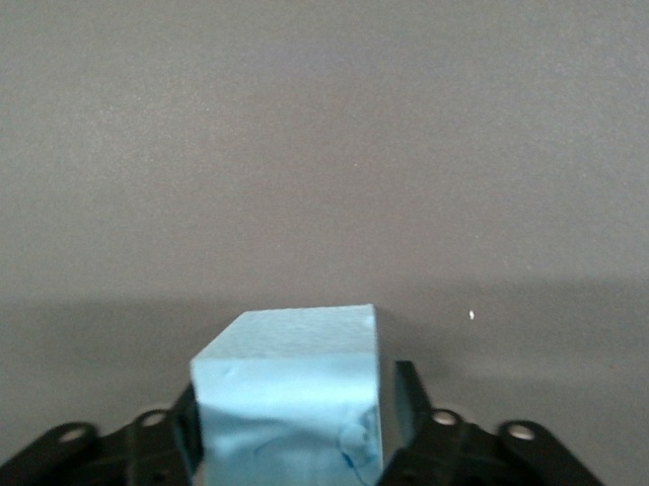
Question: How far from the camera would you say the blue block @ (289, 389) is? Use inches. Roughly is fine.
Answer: 5

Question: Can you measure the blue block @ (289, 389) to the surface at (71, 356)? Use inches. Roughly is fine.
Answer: 5

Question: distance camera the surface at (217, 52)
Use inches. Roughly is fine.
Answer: 7

